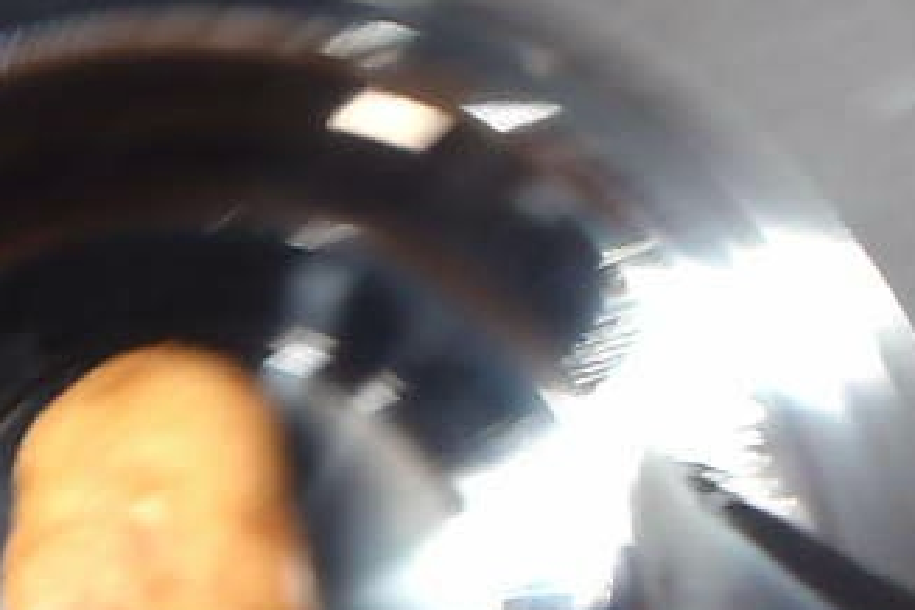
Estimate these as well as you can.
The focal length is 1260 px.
Input: Sideways, where's the potato at (158,603) compared to the fingertips?
Options: left: 0.9 inches | right: 0.9 inches
Output: left: 0.9 inches
Input: Please tell me how far I should go up or down in the end effector's frame to center on the potato at (158,603).
Options: down: 2.6 inches | up: 2.6 inches
Output: down: 2.6 inches
Input: Determine if the end effector, advanced 2 inches along its pointing direction, would still be short of the potato at (158,603).
Options: Yes | No
Output: Yes
